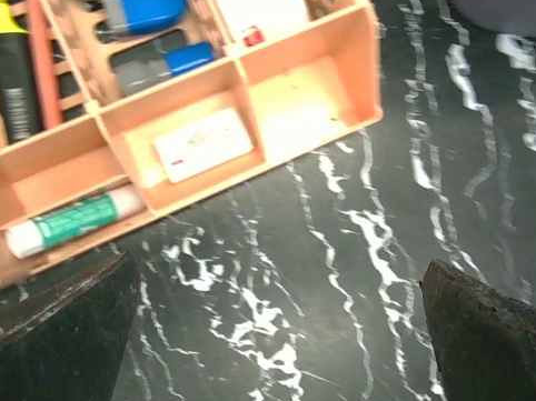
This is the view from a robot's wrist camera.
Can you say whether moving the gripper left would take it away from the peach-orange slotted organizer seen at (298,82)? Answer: Yes.
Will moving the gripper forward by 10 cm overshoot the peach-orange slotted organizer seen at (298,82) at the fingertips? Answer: No.
